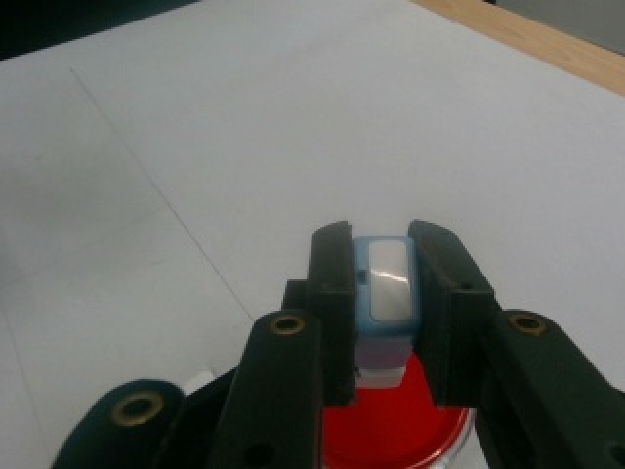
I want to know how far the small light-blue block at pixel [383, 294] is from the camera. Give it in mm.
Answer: It's about 88 mm away.
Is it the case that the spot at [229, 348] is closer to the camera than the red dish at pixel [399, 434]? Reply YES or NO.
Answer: NO.
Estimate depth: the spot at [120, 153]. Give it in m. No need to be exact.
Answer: Somewhere near 0.28 m.
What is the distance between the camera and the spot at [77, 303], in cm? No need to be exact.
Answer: Depth: 21 cm.
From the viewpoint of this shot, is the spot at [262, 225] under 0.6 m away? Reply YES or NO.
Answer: YES.
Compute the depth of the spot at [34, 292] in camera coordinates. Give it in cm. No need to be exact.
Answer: About 22 cm from the camera.
